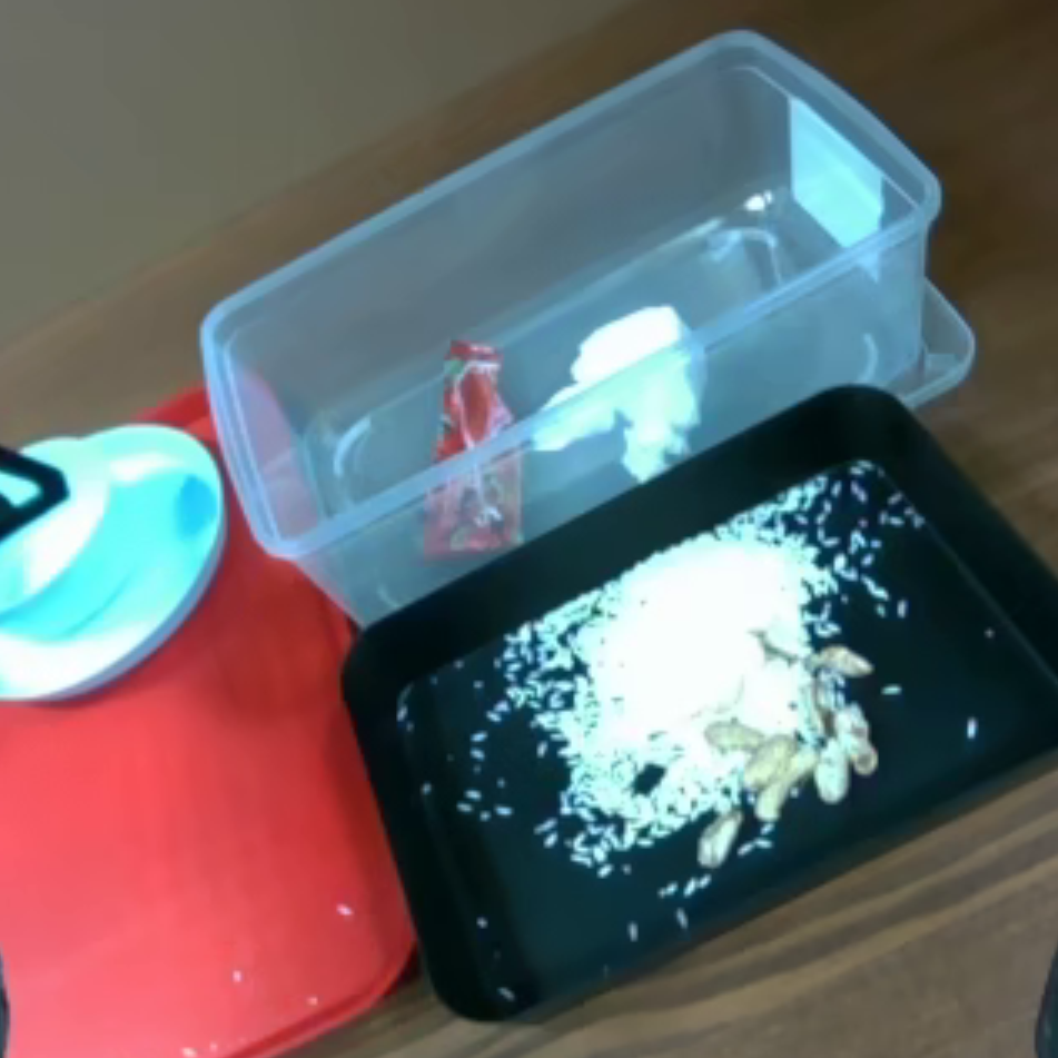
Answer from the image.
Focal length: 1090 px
Prompt: The red tray @ (x=141, y=826) never gets reached by a sideways scan starting at the image centre if the scan goes which way, left or right?
Response: right

Prompt: If one sentence says the red tray @ (x=141, y=826) is not left of centre and another says the red tray @ (x=141, y=826) is not right of centre, which sentence is correct, the first or the second?
Response: the second

